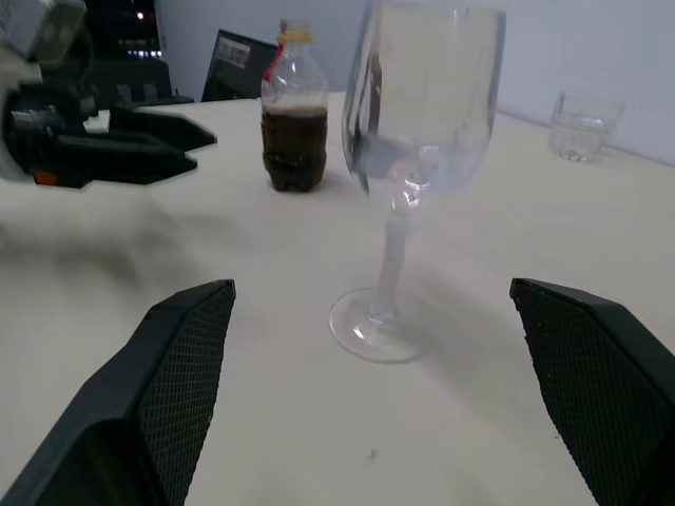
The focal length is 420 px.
the spot at (172, 370) depth estimate: 0.07 meters
nearer item, the spot at (328, 180) vs the spot at (490, 81): the spot at (490, 81)
camera range to the spot at (357, 445): 0.19 meters
the spot at (402, 325) observed depth: 0.26 meters
the spot at (285, 232) depth (from camera): 0.35 meters
